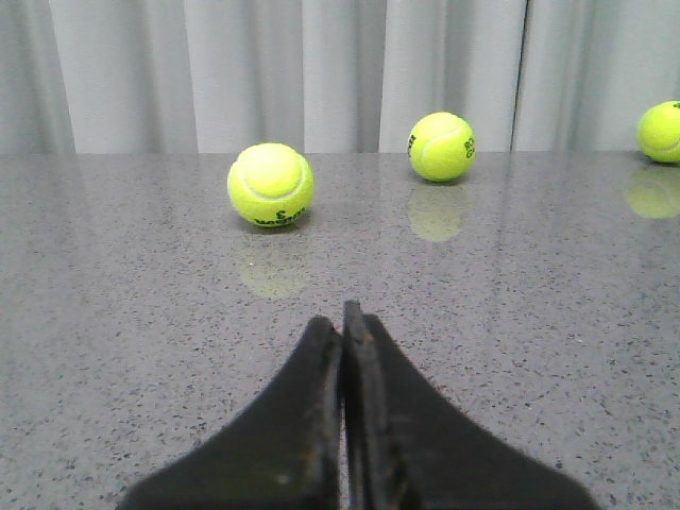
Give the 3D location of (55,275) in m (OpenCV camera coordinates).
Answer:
(-0.202, 0.031, 0.372)

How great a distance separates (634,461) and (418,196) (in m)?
0.332

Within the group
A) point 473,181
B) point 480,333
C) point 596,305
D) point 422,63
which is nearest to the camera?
point 480,333

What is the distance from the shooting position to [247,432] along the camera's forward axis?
7.1 cm

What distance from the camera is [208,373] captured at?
26.1 centimetres

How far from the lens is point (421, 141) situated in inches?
20.31

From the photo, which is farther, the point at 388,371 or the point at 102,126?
the point at 102,126

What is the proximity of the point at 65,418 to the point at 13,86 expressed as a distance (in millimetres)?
571

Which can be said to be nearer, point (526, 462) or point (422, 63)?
point (526, 462)

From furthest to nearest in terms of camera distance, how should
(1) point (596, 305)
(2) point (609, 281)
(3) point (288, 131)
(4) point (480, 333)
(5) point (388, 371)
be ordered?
(3) point (288, 131) → (2) point (609, 281) → (1) point (596, 305) → (4) point (480, 333) → (5) point (388, 371)

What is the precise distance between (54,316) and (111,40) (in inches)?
16.62

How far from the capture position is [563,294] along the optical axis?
31.9 centimetres

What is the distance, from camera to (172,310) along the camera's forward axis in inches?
12.60

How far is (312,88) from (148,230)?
0.282 m

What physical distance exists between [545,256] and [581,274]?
3.2 cm

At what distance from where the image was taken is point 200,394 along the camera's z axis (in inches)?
9.70

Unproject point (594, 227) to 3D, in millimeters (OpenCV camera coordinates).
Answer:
(199, -3, 413)

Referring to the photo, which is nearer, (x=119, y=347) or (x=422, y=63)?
(x=119, y=347)

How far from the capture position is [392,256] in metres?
0.381

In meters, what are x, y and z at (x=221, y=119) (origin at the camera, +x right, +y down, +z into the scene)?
(-0.148, -0.139, 0.649)

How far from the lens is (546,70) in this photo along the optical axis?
2.012ft

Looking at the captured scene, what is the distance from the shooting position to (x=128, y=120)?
0.661 m

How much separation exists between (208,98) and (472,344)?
48.4cm
